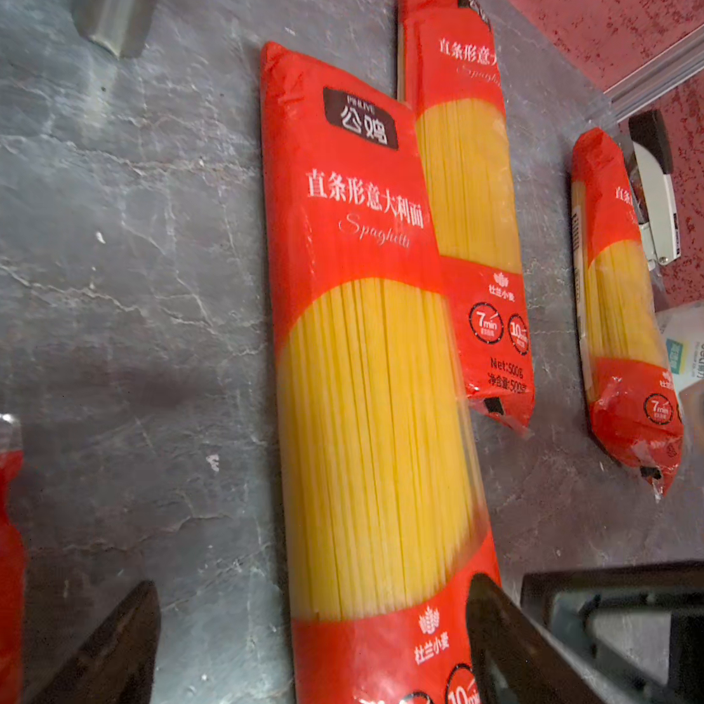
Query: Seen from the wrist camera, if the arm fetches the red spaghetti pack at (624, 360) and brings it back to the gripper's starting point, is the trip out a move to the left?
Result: no
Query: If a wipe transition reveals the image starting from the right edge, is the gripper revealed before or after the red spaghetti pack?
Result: after
